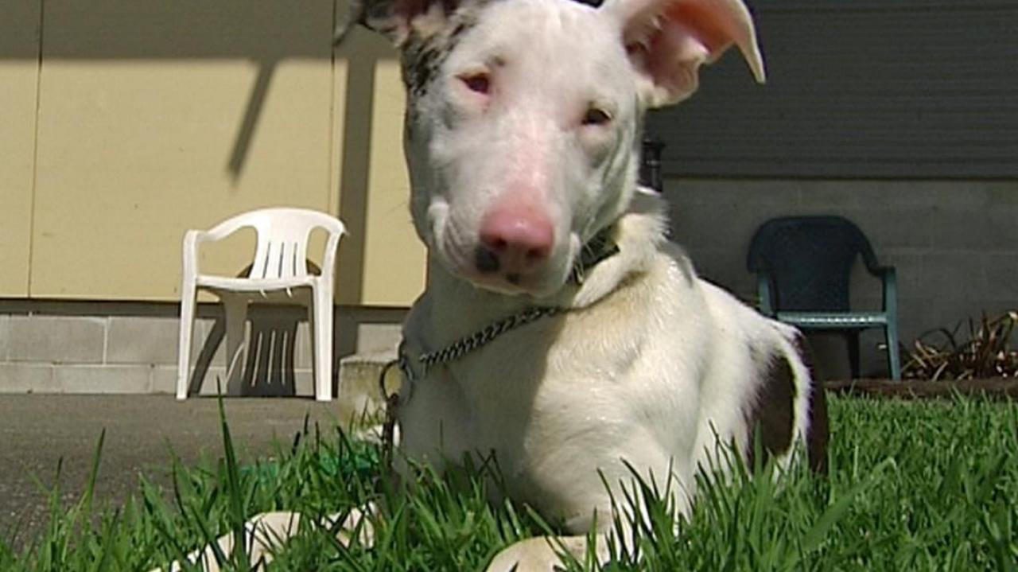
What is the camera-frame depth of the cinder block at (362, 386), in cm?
643.8
